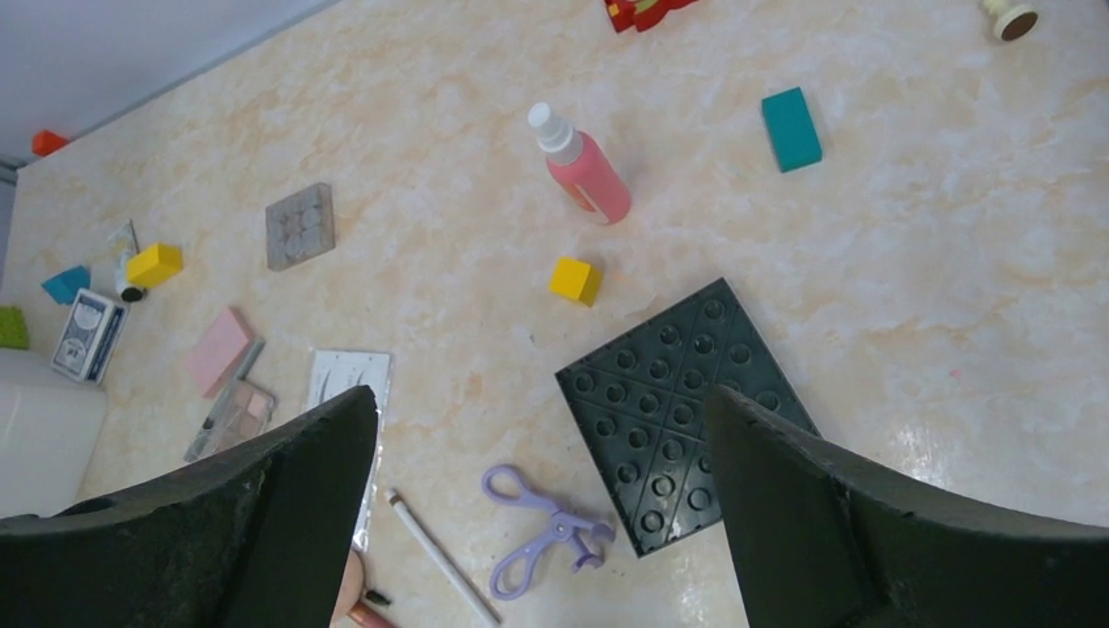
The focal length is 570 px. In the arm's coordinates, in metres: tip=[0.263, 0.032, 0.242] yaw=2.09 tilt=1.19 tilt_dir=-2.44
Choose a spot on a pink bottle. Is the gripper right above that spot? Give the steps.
Pink bottle: pixel (587, 172)
Spot straight below the gripper: (692, 447)
Offset right in the picture ≈ -0.037 m
Offset up in the picture ≈ 0.155 m
Picture right, in the arm's axes = (cos(yaw), sin(yaw)) = (cos(2.09), sin(2.09)) = (-0.496, 0.868)
Picture up, in the arm's axes = (-sin(yaw), cos(yaw)) = (-0.868, -0.496)
Move = offset right · picture right + offset up · picture up = -0.037 · (-0.496, 0.868) + 0.155 · (-0.868, -0.496) = (-0.116, -0.109) m
Target = tip + move = (0.263, 0.032) + (-0.116, -0.109) = (0.147, -0.077) m
Length of the move = √((-0.116)² + (-0.109)²) = 0.159 m
Lined up (within 0.02 m)? 0.159 ≥ 0.02, so no
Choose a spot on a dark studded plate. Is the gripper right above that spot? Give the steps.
Dark studded plate: pixel (687, 412)
Spot straight below the gripper: (692, 447)
Offset right in the picture ≈ -0.001 m
Offset up in the picture ≈ 0.020 m
Picture right, in the arm's axes = (cos(yaw), sin(yaw)) = (cos(2.09), sin(2.09)) = (-0.496, 0.868)
Picture up, in the arm's axes = (-sin(yaw), cos(yaw)) = (-0.868, -0.496)
Move = offset right · picture right + offset up · picture up = -0.001 · (-0.496, 0.868) + 0.020 · (-0.868, -0.496) = (-0.017, -0.011) m
Target = tip + move = (0.263, 0.032) + (-0.017, -0.011) = (0.246, 0.021) m
Length of the move = √((-0.017)² + (-0.011)²) = 0.02025 m
Lined up (within 0.02 m)? 0.02025 ≥ 0.02, so no
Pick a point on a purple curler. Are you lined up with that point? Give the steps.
Purple curler: pixel (560, 530)
Spot straight below the gripper: (692, 447)
Offset right in the picture ≈ -0.085 m
Offset up in the picture ≈ -0.052 m
Picture right, in the arm's axes = (cos(yaw), sin(yaw)) = (cos(2.09), sin(2.09)) = (-0.496, 0.868)
Picture up, in the arm's axes = (-sin(yaw), cos(yaw)) = (-0.868, -0.496)
Move = offset right · picture right + offset up · picture up = -0.085 · (-0.496, 0.868) + (-0.052) · (-0.868, -0.496) = (0.087, -0.048) m
Target = tip + move = (0.263, 0.032) + (0.087, -0.048) = (0.350, -0.016) m
Length of the move = √(0.087² + (-0.048)²) = 0.099 m
Lined up (within 0.02 m)? 0.099 ≥ 0.02, so no
